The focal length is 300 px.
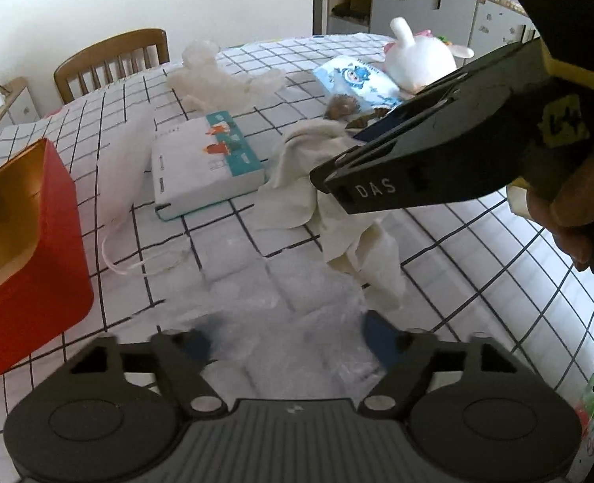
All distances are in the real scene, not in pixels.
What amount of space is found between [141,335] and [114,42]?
106.6 centimetres

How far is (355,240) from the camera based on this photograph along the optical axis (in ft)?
0.598

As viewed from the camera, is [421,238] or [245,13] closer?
[421,238]

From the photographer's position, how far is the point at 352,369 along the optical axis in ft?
0.471

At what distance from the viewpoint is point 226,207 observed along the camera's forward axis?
217 mm

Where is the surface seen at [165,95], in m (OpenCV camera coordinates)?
(-0.186, -0.209, 0.356)

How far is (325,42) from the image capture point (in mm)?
513

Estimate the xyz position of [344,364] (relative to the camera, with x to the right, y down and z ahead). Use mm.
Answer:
(25, 64, 145)

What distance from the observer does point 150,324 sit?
0.158 m

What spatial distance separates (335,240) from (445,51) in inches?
13.10

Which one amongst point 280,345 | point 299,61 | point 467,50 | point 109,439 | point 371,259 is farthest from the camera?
point 299,61

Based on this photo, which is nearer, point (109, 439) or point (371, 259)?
point (109, 439)

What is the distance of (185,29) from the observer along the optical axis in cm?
89.0

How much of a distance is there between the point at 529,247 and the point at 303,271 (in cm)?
19.3

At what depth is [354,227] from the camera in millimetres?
185

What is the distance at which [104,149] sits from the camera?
280 millimetres

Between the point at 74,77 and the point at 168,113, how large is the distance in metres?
0.879

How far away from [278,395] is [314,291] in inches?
2.52

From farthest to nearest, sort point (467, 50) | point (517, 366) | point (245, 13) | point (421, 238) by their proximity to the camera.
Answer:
point (245, 13) → point (467, 50) → point (421, 238) → point (517, 366)

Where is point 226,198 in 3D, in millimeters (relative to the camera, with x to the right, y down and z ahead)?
(-53, -32, 219)

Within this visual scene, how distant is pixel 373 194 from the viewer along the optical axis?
10.5 centimetres

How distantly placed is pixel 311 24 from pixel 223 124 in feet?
4.285
